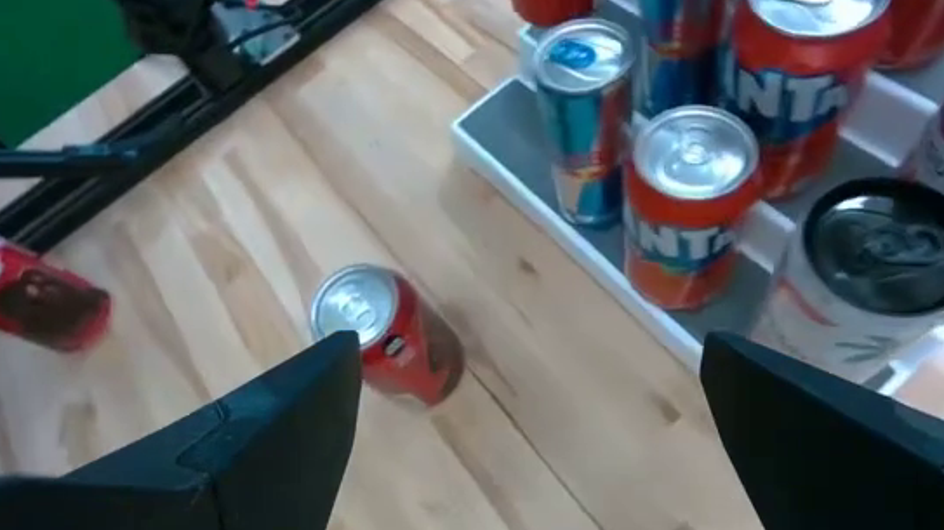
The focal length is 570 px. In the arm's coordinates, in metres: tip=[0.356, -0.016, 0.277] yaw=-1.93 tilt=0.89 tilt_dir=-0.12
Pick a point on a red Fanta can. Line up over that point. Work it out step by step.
Red Fanta can: pixel (811, 26)
Spot straight below the gripper: (643, 506)
Offset right in the image ≈ 0.101 m
Offset up in the image ≈ 0.164 m
Image right, in the arm's axes = (cos(yaw), sin(yaw)) = (cos(-1.93), sin(-1.93)) = (-0.352, -0.936)
Image up, in the arm's axes = (-sin(yaw), cos(yaw)) = (0.936, -0.352)
Move = offset right · image right + offset up · image up = 0.101 · (-0.352, -0.936) + 0.164 · (0.936, -0.352) = (0.118, -0.152) m
New position = tip + move = (0.356, -0.016) + (0.118, -0.152) = (0.474, -0.168) m
Distance to move = √(0.118² + (-0.152)²) = 0.192 m
Lined up before the move (within 0.02 m)? 0.192 ≥ 0.02, so no
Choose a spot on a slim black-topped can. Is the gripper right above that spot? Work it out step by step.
Slim black-topped can: pixel (880, 268)
Spot straight below the gripper: (643, 506)
Offset right in the image ≈ 0.097 m
Offset up in the image ≈ 0.055 m
Image right, in the arm's axes = (cos(yaw), sin(yaw)) = (cos(-1.93), sin(-1.93)) = (-0.352, -0.936)
Image up, in the arm's axes = (-sin(yaw), cos(yaw)) = (0.936, -0.352)
Move = offset right · image right + offset up · image up = 0.097 · (-0.352, -0.936) + 0.055 · (0.936, -0.352) = (0.017, -0.110) m
New position = tip + move = (0.356, -0.016) + (0.017, -0.110) = (0.373, -0.126) m
Distance to move = √(0.017² + (-0.110)²) = 0.111 m
Lined up (within 0.02 m)? 0.111 ≥ 0.02, so no
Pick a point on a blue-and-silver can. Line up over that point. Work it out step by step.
Blue-and-silver can: pixel (586, 49)
Spot straight below the gripper: (643, 506)
Offset right in the image ≈ 0.008 m (as if seen from straight overhead; perspective puts the point's pixel left of the landing spot)
Offset up in the image ≈ 0.202 m
Image right, in the arm's axes = (cos(yaw), sin(yaw)) = (cos(-1.93), sin(-1.93)) = (-0.352, -0.936)
Image up, in the arm's axes = (-sin(yaw), cos(yaw)) = (0.936, -0.352)
Move = offset right · image right + offset up · image up = 0.008 · (-0.352, -0.936) + 0.202 · (0.936, -0.352) = (0.186, -0.079) m
New position = tip + move = (0.356, -0.016) + (0.186, -0.079) = (0.542, -0.095) m
Distance to move = √(0.186² + (-0.079)²) = 0.202 m
Lined up before the move (within 0.02 m)? 0.202 ≥ 0.02, so no
